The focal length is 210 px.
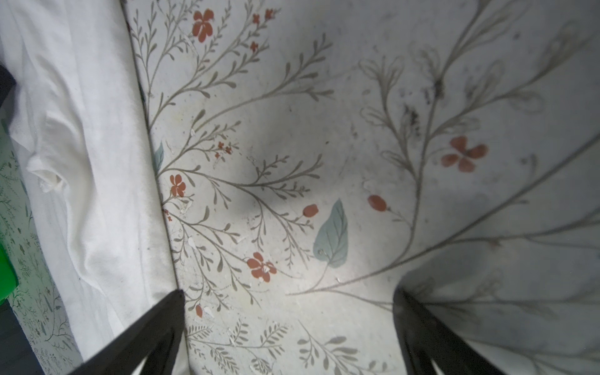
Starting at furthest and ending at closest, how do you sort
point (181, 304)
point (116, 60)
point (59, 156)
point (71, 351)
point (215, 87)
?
point (71, 351)
point (59, 156)
point (116, 60)
point (215, 87)
point (181, 304)

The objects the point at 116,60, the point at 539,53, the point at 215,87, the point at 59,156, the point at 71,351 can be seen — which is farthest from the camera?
the point at 71,351

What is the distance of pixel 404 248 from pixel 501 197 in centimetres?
3.6

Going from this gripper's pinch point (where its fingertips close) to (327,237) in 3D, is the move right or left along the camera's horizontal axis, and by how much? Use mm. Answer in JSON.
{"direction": "right", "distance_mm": 19}

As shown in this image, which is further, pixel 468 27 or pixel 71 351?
pixel 71 351

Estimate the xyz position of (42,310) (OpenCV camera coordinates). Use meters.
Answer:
(-0.434, 0.211, 0.369)

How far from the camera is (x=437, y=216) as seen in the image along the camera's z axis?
81 millimetres

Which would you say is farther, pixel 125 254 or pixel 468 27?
pixel 125 254

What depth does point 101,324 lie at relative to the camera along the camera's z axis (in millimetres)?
246

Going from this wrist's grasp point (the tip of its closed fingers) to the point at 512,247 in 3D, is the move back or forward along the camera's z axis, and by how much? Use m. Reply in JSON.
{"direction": "back", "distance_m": 0.021}

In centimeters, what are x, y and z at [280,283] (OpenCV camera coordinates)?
(-0.5, 5.5, 12.2)

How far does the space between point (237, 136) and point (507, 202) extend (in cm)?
11.3

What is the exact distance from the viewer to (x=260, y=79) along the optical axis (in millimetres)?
99

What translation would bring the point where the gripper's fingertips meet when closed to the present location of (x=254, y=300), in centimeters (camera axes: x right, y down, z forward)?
(-2.1, 2.0, 4.0)

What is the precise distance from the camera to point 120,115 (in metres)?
0.142

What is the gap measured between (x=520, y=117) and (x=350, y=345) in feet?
0.382

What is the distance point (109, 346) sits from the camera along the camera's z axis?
0.062 meters

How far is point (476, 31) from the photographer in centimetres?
6.5

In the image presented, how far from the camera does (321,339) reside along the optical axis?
118 mm

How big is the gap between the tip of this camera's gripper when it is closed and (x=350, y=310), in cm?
3.5

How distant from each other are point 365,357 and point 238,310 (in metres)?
0.081

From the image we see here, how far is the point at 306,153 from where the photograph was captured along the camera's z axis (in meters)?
0.098

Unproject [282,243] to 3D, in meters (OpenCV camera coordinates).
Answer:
(-0.004, 0.031, 0.115)

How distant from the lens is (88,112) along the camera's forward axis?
0.156 m

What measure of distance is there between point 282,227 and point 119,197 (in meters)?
0.141

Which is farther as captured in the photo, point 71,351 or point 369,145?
point 71,351

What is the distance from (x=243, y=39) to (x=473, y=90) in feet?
0.307
